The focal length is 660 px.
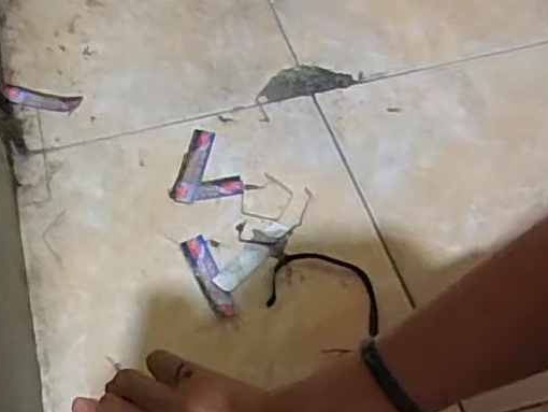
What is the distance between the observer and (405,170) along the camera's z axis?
2.318ft

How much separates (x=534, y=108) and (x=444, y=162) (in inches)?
5.55

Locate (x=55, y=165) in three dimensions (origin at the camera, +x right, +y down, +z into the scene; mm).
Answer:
(-242, -45, 704)

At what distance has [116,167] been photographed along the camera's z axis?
2.311 ft

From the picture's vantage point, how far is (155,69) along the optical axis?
79.2cm

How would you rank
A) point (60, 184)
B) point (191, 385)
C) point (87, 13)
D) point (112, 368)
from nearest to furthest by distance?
1. point (191, 385)
2. point (112, 368)
3. point (60, 184)
4. point (87, 13)

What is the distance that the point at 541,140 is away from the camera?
733mm

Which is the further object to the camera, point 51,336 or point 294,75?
point 294,75

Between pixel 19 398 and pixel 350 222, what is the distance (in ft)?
1.16

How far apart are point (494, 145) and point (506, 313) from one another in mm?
394

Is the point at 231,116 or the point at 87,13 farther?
the point at 87,13

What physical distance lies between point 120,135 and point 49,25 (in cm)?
21.8

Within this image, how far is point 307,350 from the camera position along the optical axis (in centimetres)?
58.4

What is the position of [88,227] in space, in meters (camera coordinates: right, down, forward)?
(-0.191, 0.022, 0.657)

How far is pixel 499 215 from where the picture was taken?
67.7 centimetres

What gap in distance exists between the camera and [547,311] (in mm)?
369

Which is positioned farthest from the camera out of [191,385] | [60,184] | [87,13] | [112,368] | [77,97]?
[87,13]

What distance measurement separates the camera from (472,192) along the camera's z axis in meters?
0.69

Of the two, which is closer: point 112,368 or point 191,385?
point 191,385

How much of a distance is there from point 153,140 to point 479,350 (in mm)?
459

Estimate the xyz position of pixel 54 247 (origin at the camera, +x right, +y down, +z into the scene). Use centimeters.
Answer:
(-22.3, 4.3, 64.3)

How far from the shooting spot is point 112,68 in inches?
30.74

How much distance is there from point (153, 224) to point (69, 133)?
16.7cm
